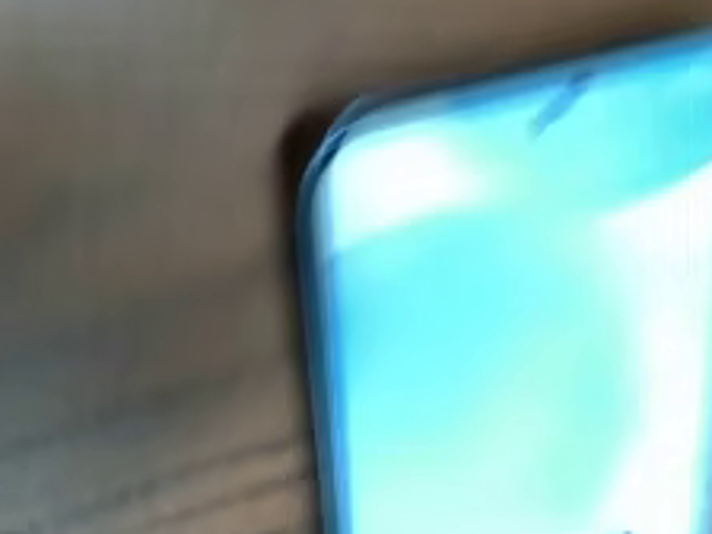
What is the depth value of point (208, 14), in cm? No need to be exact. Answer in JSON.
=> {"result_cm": 12}
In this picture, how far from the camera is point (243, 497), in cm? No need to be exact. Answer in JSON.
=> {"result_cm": 16}
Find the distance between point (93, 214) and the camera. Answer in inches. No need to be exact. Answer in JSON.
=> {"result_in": 5}
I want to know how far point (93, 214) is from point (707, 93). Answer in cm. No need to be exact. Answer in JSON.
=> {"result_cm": 9}
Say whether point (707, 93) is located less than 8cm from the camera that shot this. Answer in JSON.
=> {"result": false}
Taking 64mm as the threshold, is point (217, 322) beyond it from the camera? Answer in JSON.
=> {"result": true}
